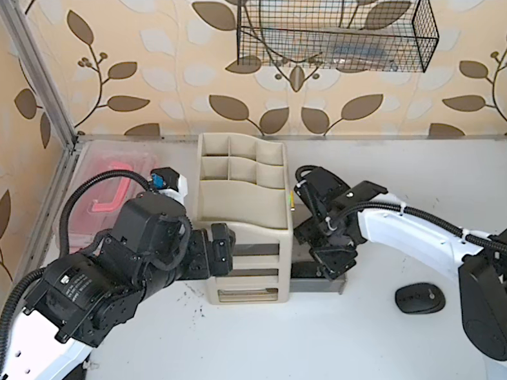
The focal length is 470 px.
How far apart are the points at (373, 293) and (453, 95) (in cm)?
55.0
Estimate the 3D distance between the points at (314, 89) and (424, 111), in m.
0.292
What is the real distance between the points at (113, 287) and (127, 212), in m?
0.077
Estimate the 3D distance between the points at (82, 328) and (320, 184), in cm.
44.6
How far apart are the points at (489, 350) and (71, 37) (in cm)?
99.3
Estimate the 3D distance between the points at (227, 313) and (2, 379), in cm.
54.8
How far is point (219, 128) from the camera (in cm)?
124.4
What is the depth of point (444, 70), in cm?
110.1
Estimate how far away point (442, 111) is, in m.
1.203
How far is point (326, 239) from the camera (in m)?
0.794
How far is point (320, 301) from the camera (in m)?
0.936
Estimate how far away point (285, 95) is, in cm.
116.6
